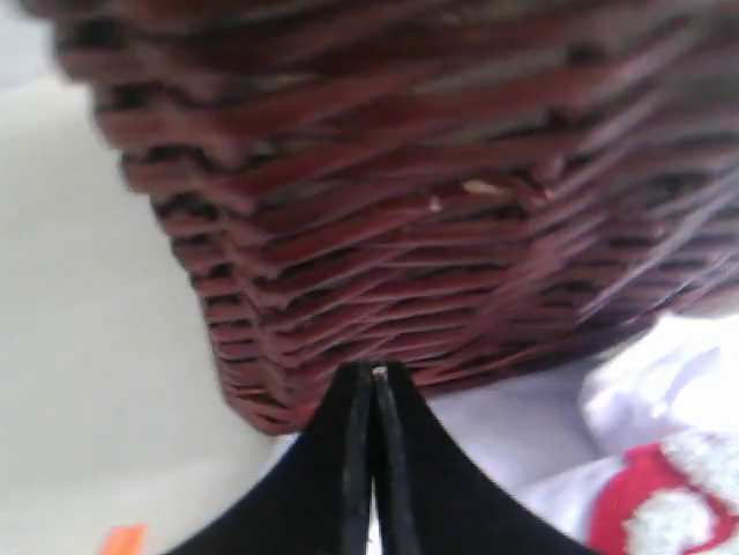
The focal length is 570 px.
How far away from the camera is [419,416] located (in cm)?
9.2

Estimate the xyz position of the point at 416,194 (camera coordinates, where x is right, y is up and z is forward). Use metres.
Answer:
(0.009, 0.010, 0.101)

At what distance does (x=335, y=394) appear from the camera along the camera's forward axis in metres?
0.099

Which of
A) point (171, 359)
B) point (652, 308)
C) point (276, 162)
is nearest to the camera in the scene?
point (276, 162)

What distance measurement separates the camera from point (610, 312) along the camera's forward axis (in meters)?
0.200

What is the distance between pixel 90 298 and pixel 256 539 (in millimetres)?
228

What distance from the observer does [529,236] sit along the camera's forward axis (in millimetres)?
124

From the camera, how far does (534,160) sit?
0.100m

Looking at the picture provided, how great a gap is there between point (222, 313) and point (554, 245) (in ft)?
0.260

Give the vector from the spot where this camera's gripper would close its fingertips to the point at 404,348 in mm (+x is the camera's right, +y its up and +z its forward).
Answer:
(9, 3, 51)

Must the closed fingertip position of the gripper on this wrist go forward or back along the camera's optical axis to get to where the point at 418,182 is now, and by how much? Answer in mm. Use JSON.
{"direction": "back", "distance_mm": 21}

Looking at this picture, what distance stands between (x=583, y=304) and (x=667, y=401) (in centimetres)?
7.7

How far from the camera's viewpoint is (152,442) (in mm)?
228

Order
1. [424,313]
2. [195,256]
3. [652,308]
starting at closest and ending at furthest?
[195,256], [424,313], [652,308]

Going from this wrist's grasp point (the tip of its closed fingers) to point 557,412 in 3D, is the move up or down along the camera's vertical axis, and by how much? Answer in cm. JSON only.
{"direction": "down", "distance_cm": 3.6}

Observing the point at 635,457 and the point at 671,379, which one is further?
the point at 671,379

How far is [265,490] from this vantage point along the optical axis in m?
0.072

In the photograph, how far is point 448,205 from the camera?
106 millimetres

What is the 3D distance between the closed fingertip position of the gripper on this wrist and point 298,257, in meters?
0.037

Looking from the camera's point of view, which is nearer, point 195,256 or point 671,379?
point 195,256

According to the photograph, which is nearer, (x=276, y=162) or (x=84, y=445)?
(x=276, y=162)

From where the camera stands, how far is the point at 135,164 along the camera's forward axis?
9.4 cm

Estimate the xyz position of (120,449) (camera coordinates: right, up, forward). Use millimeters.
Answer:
(-97, -77, 226)

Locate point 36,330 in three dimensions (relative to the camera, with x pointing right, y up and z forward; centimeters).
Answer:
(-14.3, -3.4, 24.8)

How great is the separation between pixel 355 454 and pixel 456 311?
0.268 feet

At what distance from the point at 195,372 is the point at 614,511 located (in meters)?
0.166

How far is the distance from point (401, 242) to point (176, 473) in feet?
0.529
